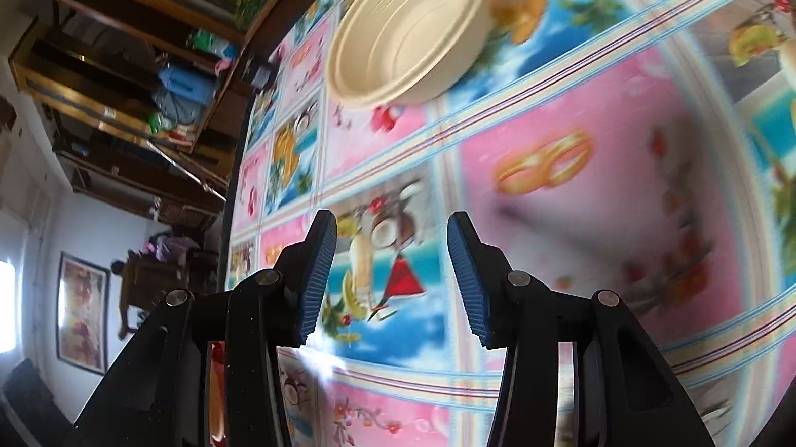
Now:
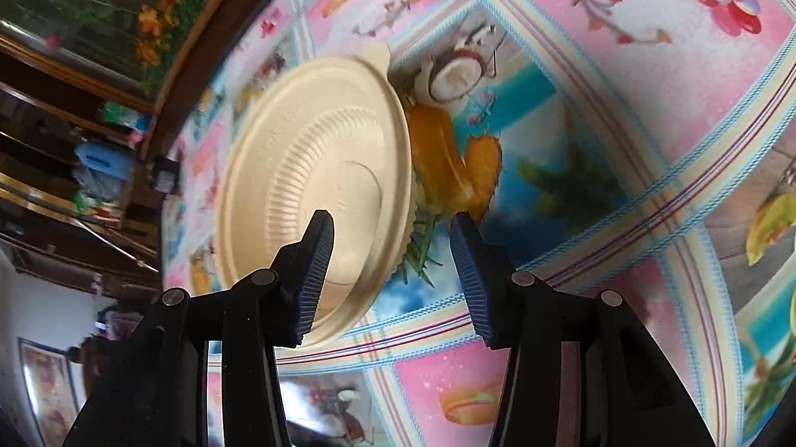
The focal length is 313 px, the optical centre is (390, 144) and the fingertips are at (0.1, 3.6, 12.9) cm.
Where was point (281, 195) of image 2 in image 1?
[383, 46]
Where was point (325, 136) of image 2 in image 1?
out of view
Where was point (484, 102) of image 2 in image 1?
out of view
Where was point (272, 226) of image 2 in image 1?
[372, 68]
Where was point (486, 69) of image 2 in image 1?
out of view
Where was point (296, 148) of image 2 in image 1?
[400, 11]
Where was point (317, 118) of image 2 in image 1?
out of view
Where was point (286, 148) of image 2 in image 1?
[392, 10]
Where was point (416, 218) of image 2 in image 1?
[488, 37]
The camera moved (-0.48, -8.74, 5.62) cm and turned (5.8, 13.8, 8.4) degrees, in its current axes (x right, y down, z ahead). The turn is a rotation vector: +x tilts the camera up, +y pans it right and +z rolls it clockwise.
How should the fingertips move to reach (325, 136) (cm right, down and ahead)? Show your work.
Match in image 1: out of view, so can't triangulate
Depth by eye: about 18.2 cm
Right of the camera = (x - centre x) * depth / focal length = (325 - 390) * 18.2 / 313 = -3.8 cm
Down from the camera = (y - centre y) * depth / focal length = (136 - 144) * 18.2 / 313 = -0.5 cm
From the fingertips = (right, down, depth) - fingertips = (-3.8, -0.5, 18.2) - (0.1, 3.6, 12.9) = (-3.9, -4.1, 5.3) cm
If I closed now, would that point be between the fingertips? no
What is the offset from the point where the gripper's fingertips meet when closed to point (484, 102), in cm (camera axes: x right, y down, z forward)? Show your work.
Match in image 1: out of view, so can't triangulate
Depth by eye: about 13.9 cm
Right of the camera: about 4.3 cm
Down from the camera: about -2.0 cm
From the fingertips = (right, down, depth) - fingertips = (4.3, -2.0, 13.9) - (0.1, 3.6, 12.9) = (4.2, -5.6, 1.0) cm
If I closed now, would that point be between the fingertips? no
